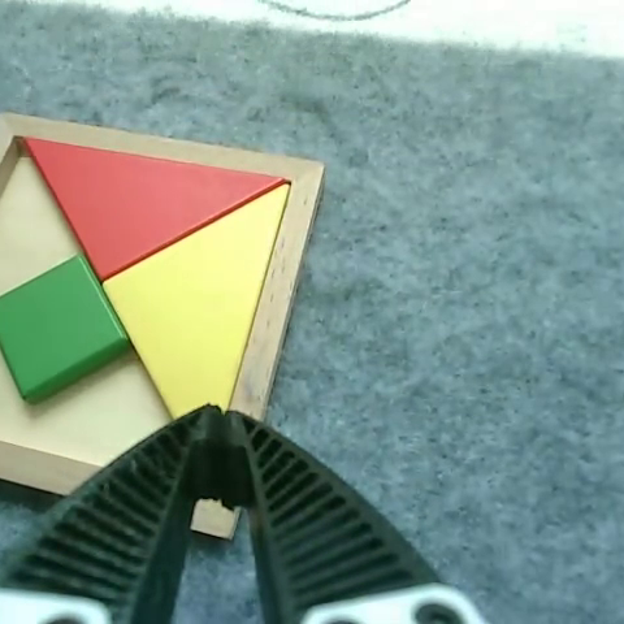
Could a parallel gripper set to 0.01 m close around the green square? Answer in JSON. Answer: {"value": false}
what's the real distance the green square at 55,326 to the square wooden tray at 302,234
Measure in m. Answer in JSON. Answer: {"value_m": 0.080}
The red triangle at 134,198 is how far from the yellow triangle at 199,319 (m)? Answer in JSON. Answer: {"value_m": 0.050}
